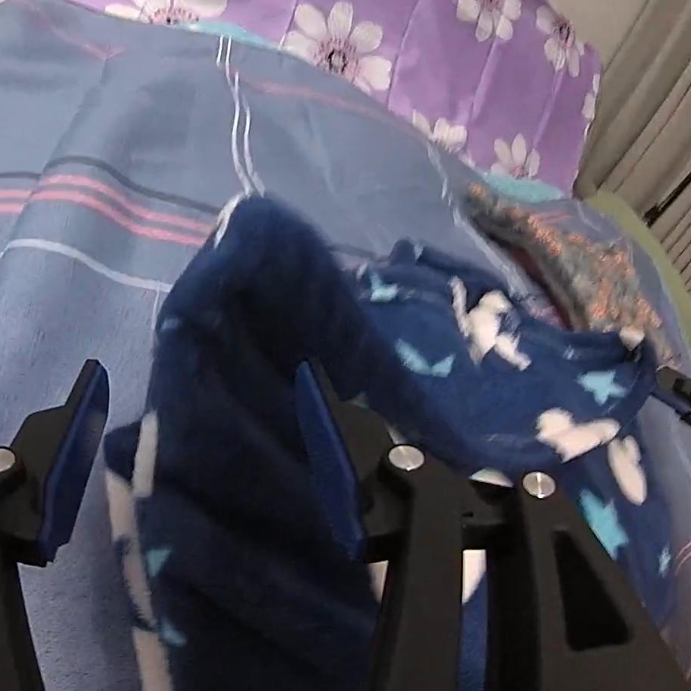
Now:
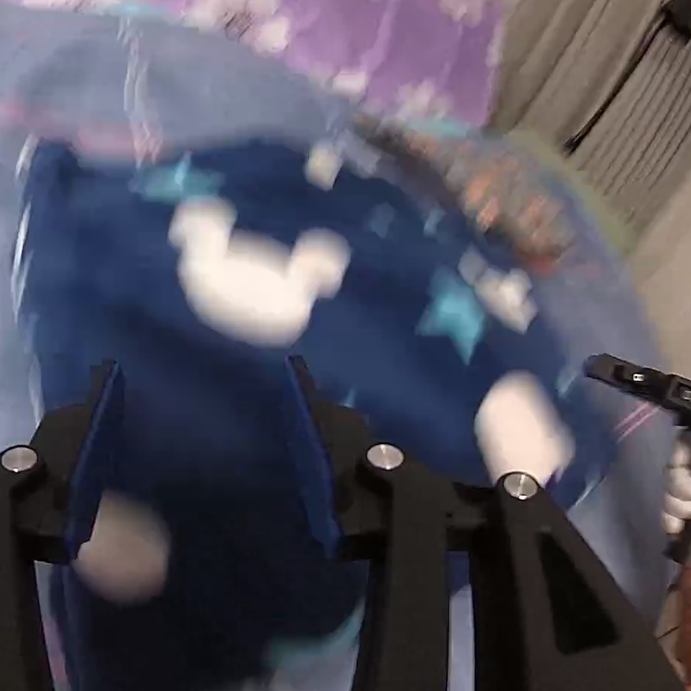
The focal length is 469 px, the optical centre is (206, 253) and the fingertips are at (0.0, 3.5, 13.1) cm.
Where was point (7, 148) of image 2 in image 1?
[91, 238]
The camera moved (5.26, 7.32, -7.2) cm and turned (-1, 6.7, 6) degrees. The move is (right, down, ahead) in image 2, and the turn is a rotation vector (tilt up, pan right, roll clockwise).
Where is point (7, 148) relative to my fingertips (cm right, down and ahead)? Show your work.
Match in image 1: (91, 238)
Lens distortion: too large to triangulate
Depth ~ 30.8 cm
Right of the camera ~ -14.3 cm
Down from the camera ~ -7.5 cm
Offset = (right, down, depth) - fingertips = (-14.3, -7.5, 30.8) - (0.0, 3.5, 13.1) = (-14.3, -11.0, 17.7) cm
Between the fingers? no
